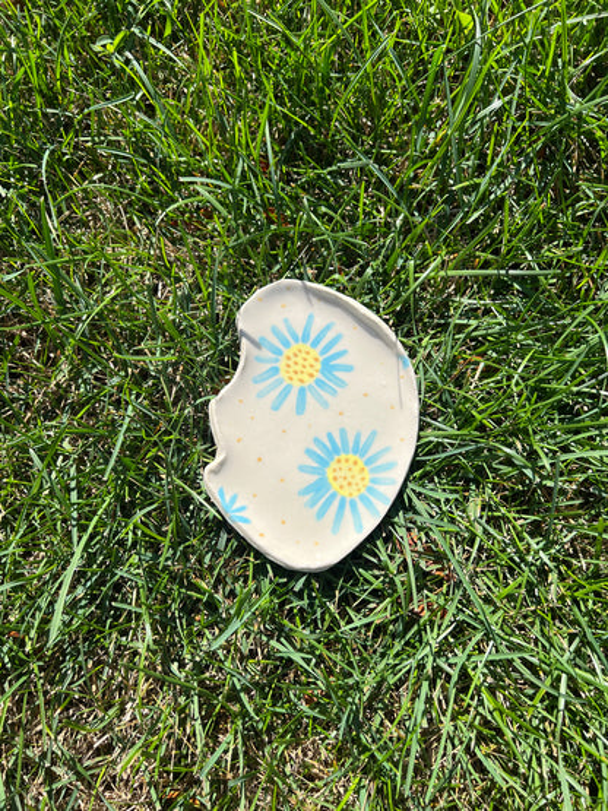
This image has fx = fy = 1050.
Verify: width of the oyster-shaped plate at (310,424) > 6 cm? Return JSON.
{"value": true}
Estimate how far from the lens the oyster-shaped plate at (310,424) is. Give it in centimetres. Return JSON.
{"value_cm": 52}
